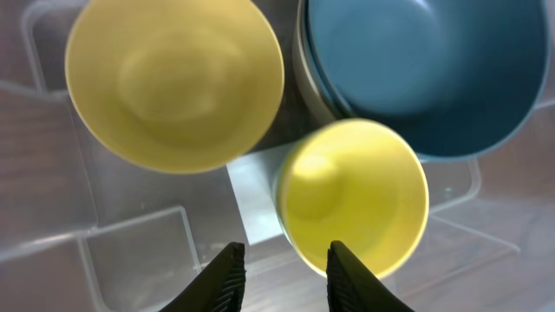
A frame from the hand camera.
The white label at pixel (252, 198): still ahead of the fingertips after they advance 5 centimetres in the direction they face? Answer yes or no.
yes

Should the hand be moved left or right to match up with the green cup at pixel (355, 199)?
right

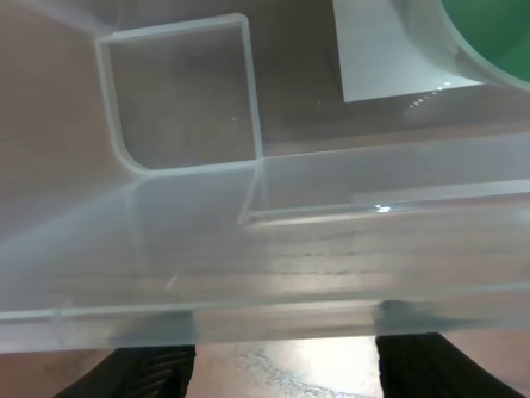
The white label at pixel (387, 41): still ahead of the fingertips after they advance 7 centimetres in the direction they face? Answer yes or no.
yes

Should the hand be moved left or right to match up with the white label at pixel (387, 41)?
right

